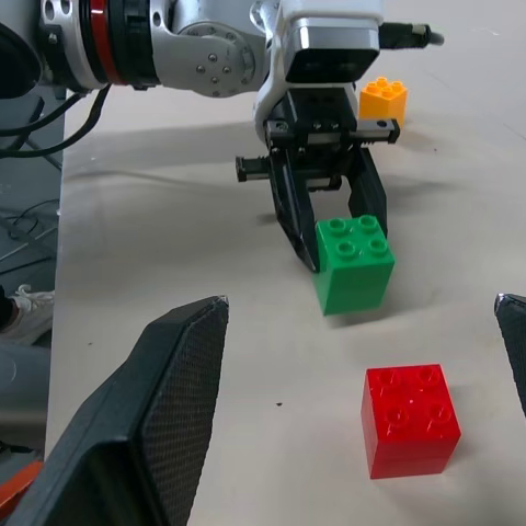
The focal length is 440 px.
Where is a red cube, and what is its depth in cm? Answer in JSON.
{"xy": [411, 419], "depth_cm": 15.2}
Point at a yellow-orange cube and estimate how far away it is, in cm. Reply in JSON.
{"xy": [381, 99], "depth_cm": 35.8}
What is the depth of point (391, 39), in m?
0.220
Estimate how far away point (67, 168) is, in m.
0.334
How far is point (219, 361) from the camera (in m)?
0.095
